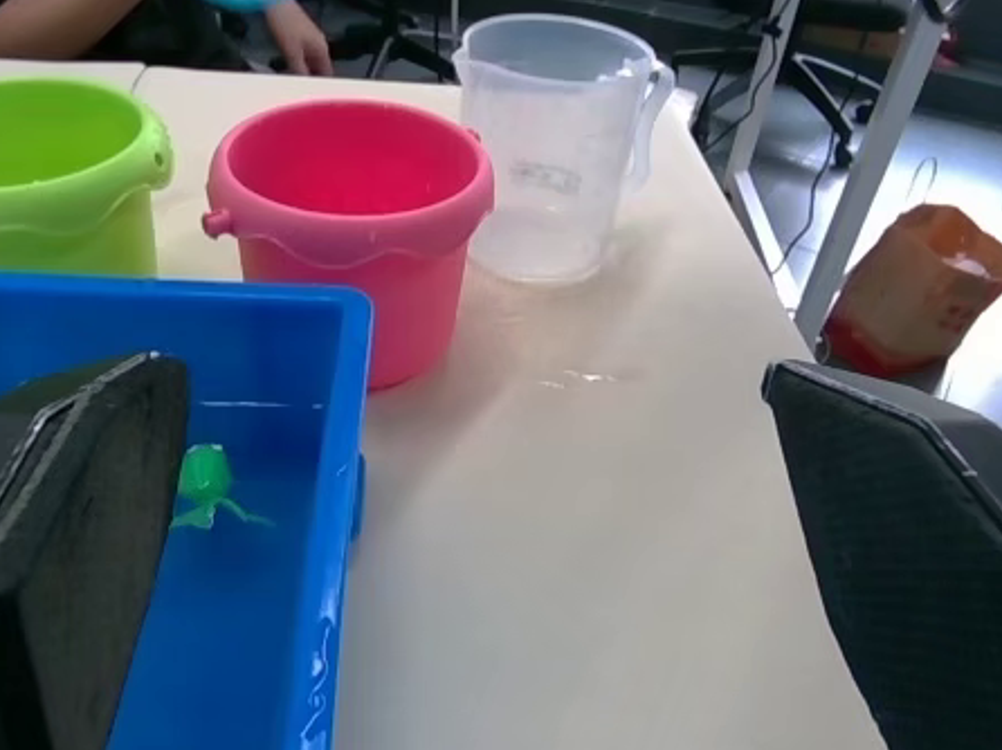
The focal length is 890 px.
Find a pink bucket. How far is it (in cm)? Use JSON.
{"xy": [358, 223], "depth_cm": 30.3}
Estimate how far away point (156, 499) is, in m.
0.088
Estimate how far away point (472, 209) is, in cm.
32.4
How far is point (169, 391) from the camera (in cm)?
9.4
